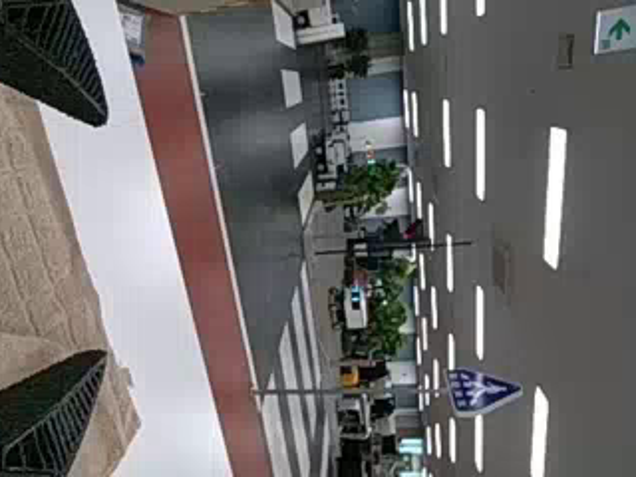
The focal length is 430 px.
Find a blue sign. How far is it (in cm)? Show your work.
Position in the image: (483, 392)
Endpoints: (450, 392), (521, 392)
Size in pixels = 521 - 450 = 71 px
Physical size: about 48.3 cm
Distance = focal length * physical size / size in pixels = 430 * 48.3 / 71 = 292.5 cm
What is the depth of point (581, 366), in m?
3.572
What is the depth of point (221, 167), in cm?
343.3
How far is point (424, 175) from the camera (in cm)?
1129.0
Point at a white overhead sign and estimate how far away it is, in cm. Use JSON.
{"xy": [621, 26], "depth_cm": 239.6}
